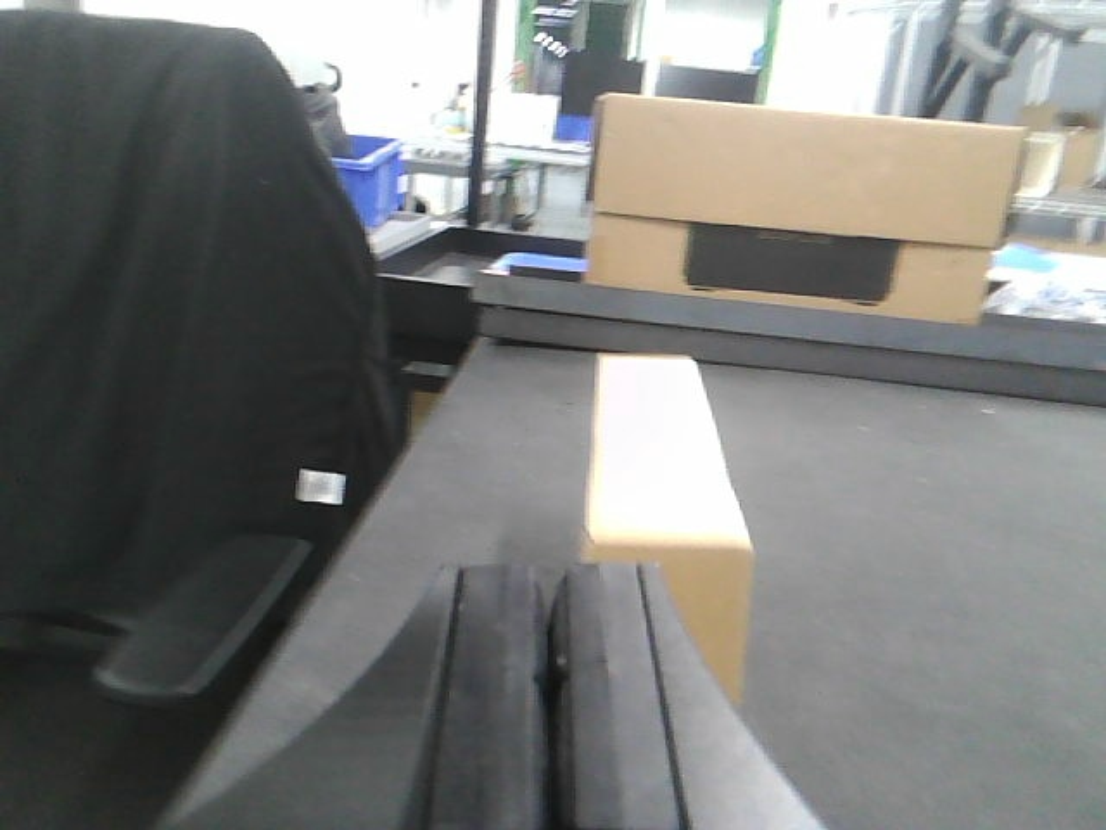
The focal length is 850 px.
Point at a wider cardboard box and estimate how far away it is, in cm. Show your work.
Location: (873, 215)
Edges: (594, 189), (1002, 226)
Size in pixels = √((1002 - 594)² + (226 - 189)²) = 410 px
Physical size ≈ 46.1 cm
Distance from the camera = focal length × physical size / size in pixels = 850 × 46.1 / 410 = 95.6 cm
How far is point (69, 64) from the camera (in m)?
0.826
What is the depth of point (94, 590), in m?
0.876
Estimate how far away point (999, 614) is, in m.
0.525
